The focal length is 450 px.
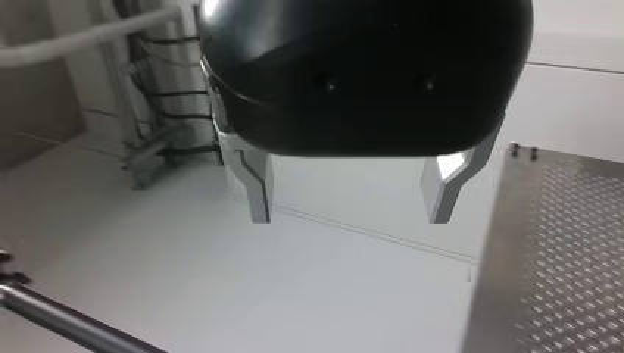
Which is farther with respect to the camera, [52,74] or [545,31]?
[52,74]

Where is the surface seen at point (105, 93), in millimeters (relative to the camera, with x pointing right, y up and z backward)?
(-1039, 476, -2201)

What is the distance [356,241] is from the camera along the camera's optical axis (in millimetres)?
1634

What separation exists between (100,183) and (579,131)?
1.859 meters

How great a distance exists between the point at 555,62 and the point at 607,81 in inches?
4.94

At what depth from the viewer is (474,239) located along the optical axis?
1.465 metres

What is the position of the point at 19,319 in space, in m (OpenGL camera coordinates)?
(-0.897, -0.391, -1.349)

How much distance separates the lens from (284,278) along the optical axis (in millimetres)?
1480

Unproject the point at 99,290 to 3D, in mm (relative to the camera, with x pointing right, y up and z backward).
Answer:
(-709, -326, -1462)

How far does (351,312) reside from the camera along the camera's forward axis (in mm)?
1355

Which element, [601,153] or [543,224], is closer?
[543,224]

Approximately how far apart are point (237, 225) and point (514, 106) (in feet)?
3.443

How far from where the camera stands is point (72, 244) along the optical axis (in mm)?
1653

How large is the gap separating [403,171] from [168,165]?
3.964ft

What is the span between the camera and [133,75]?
1787 mm

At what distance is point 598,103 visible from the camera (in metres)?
1.106

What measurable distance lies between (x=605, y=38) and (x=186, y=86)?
1512mm

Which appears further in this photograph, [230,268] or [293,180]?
[293,180]

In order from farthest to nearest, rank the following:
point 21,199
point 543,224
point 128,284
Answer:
1. point 21,199
2. point 128,284
3. point 543,224

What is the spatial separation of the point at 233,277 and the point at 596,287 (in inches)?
46.16

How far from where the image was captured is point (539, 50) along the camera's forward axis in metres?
1.102

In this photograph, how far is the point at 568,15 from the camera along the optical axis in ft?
3.426

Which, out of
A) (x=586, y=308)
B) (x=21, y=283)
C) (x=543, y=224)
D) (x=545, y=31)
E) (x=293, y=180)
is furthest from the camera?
(x=293, y=180)
